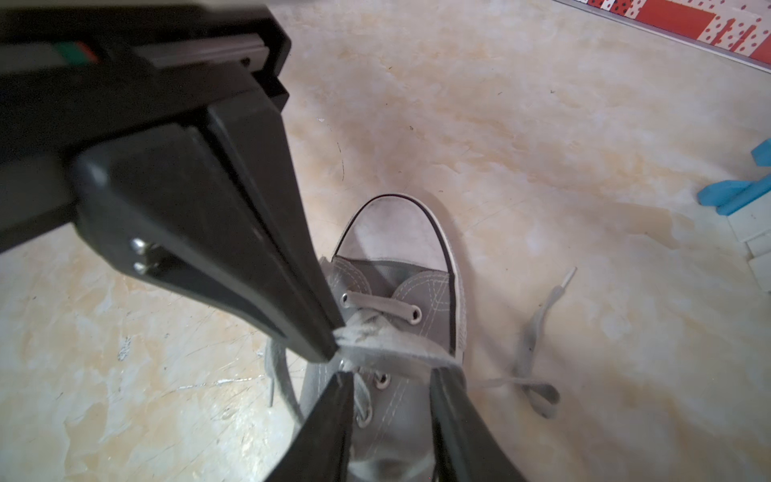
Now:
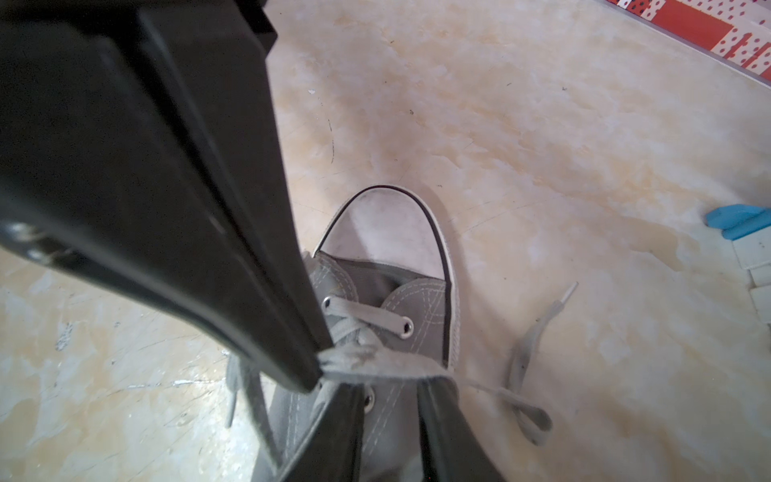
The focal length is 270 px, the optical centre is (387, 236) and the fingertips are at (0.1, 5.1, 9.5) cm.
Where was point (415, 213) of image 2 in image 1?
[418, 215]
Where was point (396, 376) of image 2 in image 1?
[396, 350]
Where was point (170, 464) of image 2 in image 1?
[217, 452]
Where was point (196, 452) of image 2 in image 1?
[239, 440]
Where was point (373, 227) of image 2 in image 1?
[381, 230]
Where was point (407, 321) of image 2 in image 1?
[416, 309]
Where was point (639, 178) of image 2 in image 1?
[630, 166]
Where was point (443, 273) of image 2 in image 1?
[446, 266]
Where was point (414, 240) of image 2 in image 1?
[418, 238]
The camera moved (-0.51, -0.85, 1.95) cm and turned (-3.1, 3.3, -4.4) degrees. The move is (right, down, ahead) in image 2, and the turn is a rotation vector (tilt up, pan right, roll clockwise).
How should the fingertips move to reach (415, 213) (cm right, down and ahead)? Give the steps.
Match in image 1: (418, 215)
Lens distortion: small
Corrected for the turn = (418, 215) rotated by (3.1, -3.3, 4.4) degrees = (405, 202)
Disparity in y = 202 - 213 = -11 px
Pixels from centre = 202 - 236 = -34 px
Depth = (focal length · move down - pixels from centre · move ahead) / disparity = (270 · (-0.85) - (-34) · 1.95) / (-11) = (-229.5 - (-66.3)) / (-11) = -163.2 / (-11) = 14.8 cm
Right of the camera = (x - centre x) · depth / focal length = (415 - 387) · 14.8 / 270 = 1.5 cm
Down from the camera = (y - centre y) · depth / focal length = (213 - 236) · 14.8 / 270 = -1.3 cm
Offset = (right, down, depth) - fingertips = (1.5, -1.3, 14.8) - (0.1, 5.1, 9.5) = (1.4, -6.4, 5.3) cm
Is that point where the fingertips would close? no
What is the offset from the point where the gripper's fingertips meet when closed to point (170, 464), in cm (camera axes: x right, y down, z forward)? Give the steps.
Match in image 1: (217, 452)
Lens distortion: small
Corrected for the turn = (217, 452) rotated by (3.1, -3.3, 4.4) degrees = (186, 423)
Disparity in y = 423 - 464 = -41 px
Pixels from centre = 423 - 236 = 187 px
Depth = (focal length · move down - pixels from centre · move ahead) / disparity = (270 · (-0.85) - 187 · 1.95) / (-41) = (-229.5 - 364.65) / (-41) = -594.15 / (-41) = 14.5 cm
Right of the camera ≈ -11.8 cm
Down from the camera ≈ 11.4 cm
Offset = (right, down, depth) - fingertips = (-11.8, 11.4, 14.5) - (0.1, 5.1, 9.5) = (-11.9, 6.3, 5.0) cm
Is that point where the fingertips would close? no
